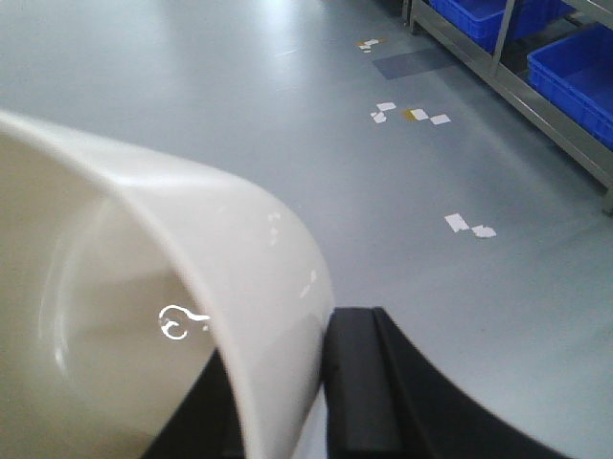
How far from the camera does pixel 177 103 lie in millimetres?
1900

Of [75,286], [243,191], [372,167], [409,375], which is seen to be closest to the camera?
[409,375]

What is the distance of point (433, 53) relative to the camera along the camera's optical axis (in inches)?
81.53

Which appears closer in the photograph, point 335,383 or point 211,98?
point 335,383

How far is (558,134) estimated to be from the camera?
4.818ft

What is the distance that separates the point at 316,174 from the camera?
1.574 m

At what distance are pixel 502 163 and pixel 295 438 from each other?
1607mm

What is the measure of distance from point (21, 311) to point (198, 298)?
125mm

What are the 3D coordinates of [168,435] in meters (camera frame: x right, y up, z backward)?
(-0.022, -0.035, -0.076)

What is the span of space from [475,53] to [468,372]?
119.4 centimetres

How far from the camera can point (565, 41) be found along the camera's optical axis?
1506 millimetres

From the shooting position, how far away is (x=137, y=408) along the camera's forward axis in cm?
18.0

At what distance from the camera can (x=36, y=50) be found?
225.2 centimetres

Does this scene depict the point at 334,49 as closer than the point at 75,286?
No

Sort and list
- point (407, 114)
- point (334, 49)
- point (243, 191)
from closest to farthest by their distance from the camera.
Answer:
point (243, 191) → point (407, 114) → point (334, 49)

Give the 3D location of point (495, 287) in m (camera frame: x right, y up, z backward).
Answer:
(0.484, -0.187, -1.232)

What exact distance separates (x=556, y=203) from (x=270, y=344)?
1525mm

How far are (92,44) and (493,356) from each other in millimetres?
2173

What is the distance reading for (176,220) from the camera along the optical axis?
0.093m

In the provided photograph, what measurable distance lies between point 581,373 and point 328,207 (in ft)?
2.534

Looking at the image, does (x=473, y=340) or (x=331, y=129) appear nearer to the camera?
(x=473, y=340)

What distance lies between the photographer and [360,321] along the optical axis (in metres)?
0.118

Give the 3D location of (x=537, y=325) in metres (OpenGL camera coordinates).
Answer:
(0.552, -0.266, -1.152)
